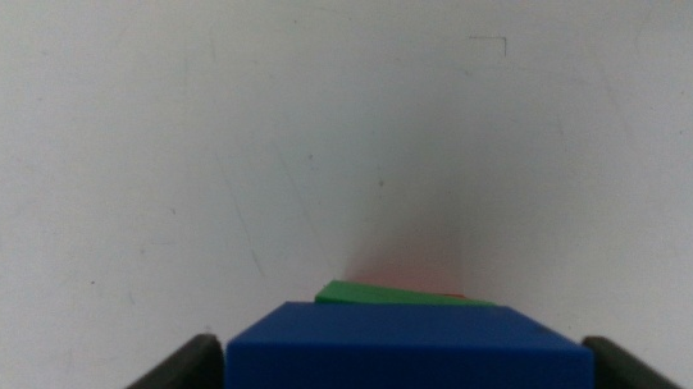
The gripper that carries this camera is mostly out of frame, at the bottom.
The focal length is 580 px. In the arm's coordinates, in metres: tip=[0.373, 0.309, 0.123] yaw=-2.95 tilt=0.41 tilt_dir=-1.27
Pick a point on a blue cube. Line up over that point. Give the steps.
Blue cube: at (407, 384)
Spot straight below the gripper: (395, 383)
Error right in the image: about 0.003 m
Error up in the image: about 0.004 m
Image right, in the arm's axes = (cos(yaw), sin(yaw)) = (cos(-2.95), sin(-2.95)) = (-0.982, -0.190)
Image up, in the arm's axes = (-sin(yaw), cos(yaw)) = (0.190, -0.982)
Move = error right * image right + error up * image up = 0.003 * (-0.982, -0.190) + 0.004 * (0.190, -0.982) = (-0.002, -0.004) m
Target = tip + move = (0.373, 0.309) + (-0.002, -0.004) = (0.371, 0.305) m
Distance to move = sqrt((-0.002)^2 + (-0.004)^2) = 0.004 m
Lined up before moving (within 0.02 m)? 0.004 < 0.02, so yes
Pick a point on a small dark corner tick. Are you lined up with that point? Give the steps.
Small dark corner tick: at (505, 39)
Spot straight below the gripper: (395, 383)
Error right in the image: about 0.046 m
Error up in the image: about 0.117 m
Image right, in the arm's axes = (cos(yaw), sin(yaw)) = (cos(-2.95), sin(-2.95)) = (-0.982, -0.190)
Image up, in the arm's axes = (-sin(yaw), cos(yaw)) = (0.190, -0.982)
Move = error right * image right + error up * image up = 0.046 * (-0.982, -0.190) + 0.117 * (0.190, -0.982) = (-0.023, -0.124) m
Target = tip + move = (0.373, 0.309) + (-0.023, -0.124) = (0.350, 0.185) m
Distance to move = sqrt((-0.023)^2 + (-0.124)^2) = 0.126 m
Lined up (within 0.02 m)? 0.126 >= 0.02, so no
